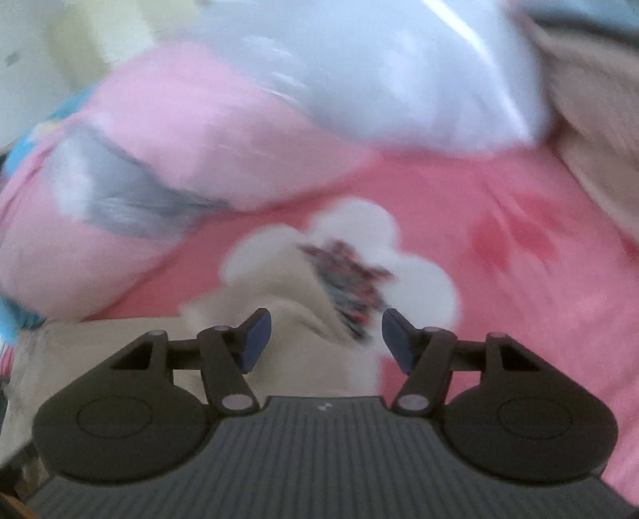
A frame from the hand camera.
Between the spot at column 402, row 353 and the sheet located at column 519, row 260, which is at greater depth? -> The sheet located at column 519, row 260 is further away.
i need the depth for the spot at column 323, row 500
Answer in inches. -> 1.3 in or so.
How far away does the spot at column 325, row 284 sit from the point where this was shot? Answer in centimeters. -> Roughly 27.8 cm from the viewpoint.
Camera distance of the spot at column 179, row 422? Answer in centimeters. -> 4.6 cm, roughly.
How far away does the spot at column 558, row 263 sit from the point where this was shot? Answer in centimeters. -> That's 20.2 cm.
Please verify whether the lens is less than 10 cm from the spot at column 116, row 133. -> no
